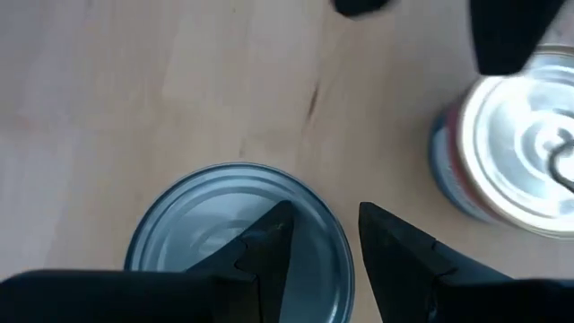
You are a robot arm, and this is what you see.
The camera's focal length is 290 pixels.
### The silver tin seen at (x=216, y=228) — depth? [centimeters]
12 centimeters

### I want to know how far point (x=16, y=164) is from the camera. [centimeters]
18 centimeters

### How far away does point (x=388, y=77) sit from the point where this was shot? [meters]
0.17 meters

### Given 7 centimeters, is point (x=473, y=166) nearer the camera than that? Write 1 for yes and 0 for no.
0

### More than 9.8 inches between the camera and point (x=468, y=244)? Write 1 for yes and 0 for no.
0

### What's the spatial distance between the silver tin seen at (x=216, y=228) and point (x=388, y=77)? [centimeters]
13 centimeters

